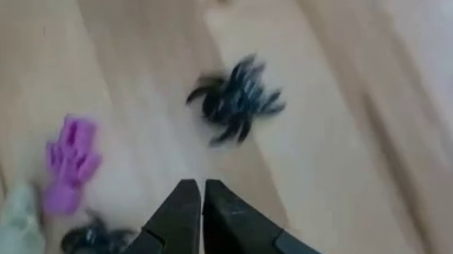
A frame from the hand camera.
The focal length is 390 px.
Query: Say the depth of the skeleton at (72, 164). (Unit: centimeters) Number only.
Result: 13.2
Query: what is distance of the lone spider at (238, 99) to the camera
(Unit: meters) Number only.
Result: 0.133
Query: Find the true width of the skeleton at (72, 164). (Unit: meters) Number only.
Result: 0.017
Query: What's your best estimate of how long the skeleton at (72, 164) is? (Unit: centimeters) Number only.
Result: 3.4
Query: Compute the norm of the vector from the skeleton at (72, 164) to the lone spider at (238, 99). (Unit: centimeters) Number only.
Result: 6.1
